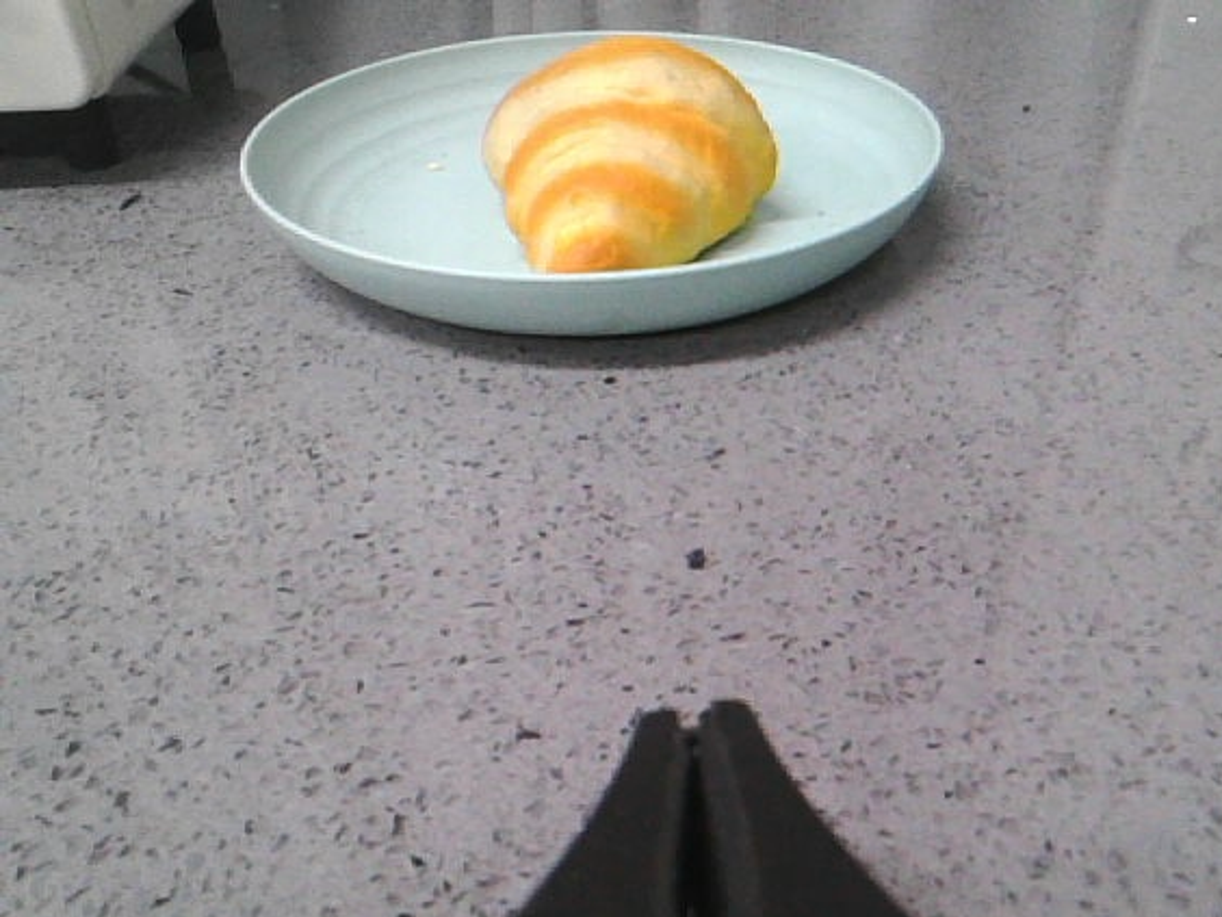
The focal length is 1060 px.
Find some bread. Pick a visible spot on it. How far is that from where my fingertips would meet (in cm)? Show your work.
Where the fingertips would meet: at (707, 785), depth ≈ 11.7 cm
Bread: at (629, 152), depth ≈ 27.6 cm
Ahead = object depth - fingertip depth = 27.6 - 11.7 = 15.9 cm
Right of the fingertips ≈ -1.9 cm
Down from the fingertips ≈ -12.1 cm
Straight-line distance = √(ahead² + right² + down²) = √(15.9² + (-1.9)² + (-12.1)²) = 20.1 cm
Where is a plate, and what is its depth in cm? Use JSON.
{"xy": [362, 168], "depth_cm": 34.6}
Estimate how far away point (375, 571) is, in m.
0.201
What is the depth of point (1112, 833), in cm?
15.5
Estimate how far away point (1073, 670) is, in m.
0.180
